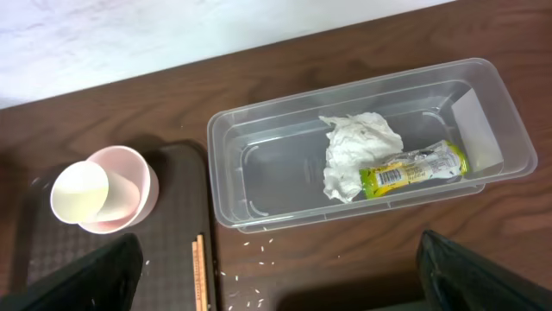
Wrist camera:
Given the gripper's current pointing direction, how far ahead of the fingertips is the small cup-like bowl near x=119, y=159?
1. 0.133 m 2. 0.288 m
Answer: 2
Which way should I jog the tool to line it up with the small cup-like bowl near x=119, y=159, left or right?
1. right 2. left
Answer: 2
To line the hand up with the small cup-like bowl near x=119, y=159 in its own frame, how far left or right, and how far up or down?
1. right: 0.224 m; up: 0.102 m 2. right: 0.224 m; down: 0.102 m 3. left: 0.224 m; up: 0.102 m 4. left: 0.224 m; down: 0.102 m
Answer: 4
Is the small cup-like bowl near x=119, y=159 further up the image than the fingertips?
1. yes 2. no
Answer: 1
